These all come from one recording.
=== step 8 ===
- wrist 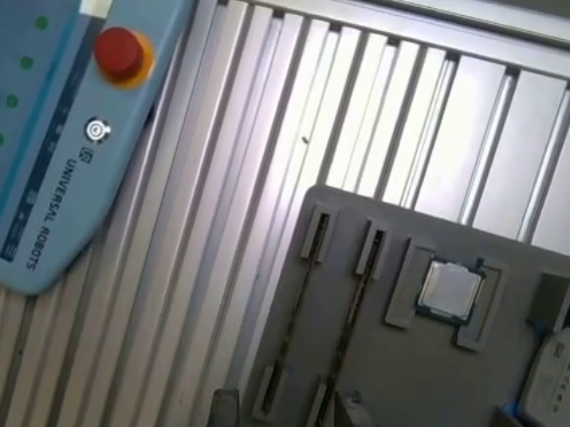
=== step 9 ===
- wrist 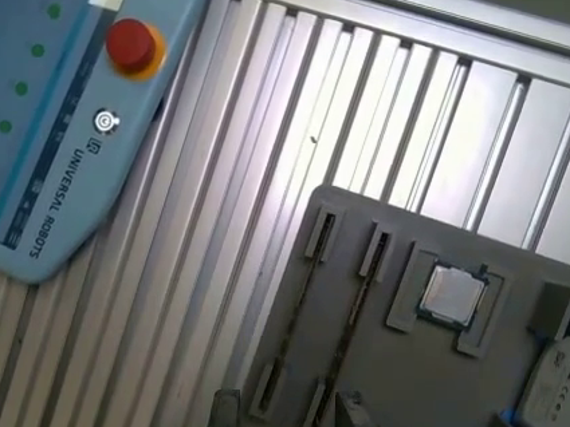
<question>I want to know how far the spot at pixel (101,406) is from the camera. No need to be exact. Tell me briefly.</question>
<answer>37cm.</answer>
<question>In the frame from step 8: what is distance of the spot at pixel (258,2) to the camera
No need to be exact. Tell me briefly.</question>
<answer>37cm, roughly.</answer>
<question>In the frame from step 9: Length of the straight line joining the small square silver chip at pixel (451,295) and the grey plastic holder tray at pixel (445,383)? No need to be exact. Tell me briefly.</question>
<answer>My estimate is 6cm.</answer>
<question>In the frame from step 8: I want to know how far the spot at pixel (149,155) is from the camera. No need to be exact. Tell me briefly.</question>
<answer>Its depth is about 37cm.</answer>
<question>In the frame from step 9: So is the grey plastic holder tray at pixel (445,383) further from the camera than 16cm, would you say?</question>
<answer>Yes.</answer>
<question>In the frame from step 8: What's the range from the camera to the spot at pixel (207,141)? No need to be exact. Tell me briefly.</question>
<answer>The camera is 37cm from the spot at pixel (207,141).</answer>
